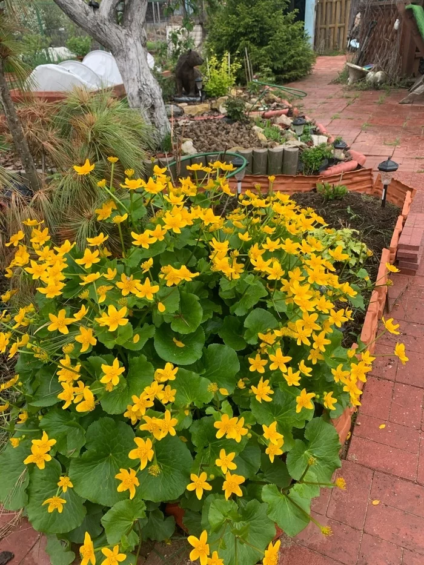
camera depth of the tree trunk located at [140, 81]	4.14 m.
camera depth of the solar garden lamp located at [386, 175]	3.37 m.
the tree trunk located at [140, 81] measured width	0.22 m.
